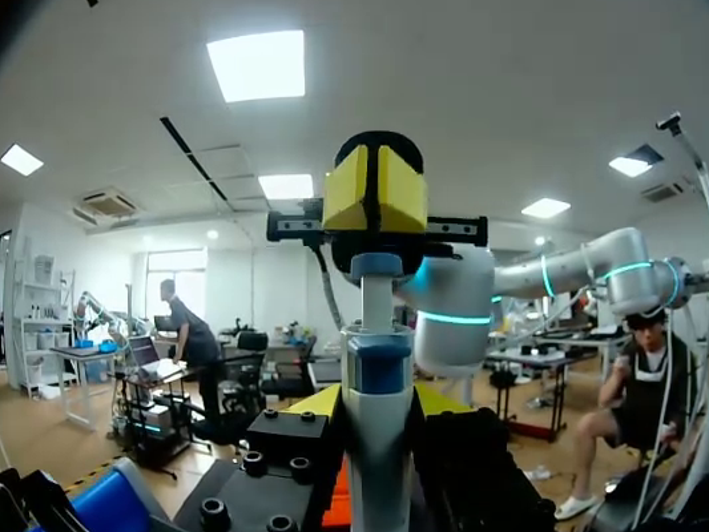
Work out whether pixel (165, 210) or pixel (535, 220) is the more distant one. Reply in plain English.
From the camera's viewpoint, the farther of pixel (165, 210) and pixel (535, 220) is pixel (535, 220).
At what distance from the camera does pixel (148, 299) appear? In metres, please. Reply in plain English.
The estimated depth of pixel (148, 299) from the camera is 4.83m.
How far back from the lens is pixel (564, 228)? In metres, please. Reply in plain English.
From the viewpoint of this photo, pixel (564, 228) is 4.40m away.
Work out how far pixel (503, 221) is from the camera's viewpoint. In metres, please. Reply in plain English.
The depth at pixel (503, 221) is 4.30m.
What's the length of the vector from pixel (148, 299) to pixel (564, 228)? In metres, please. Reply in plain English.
The distance from pixel (148, 299) to pixel (564, 228) is 8.65m.
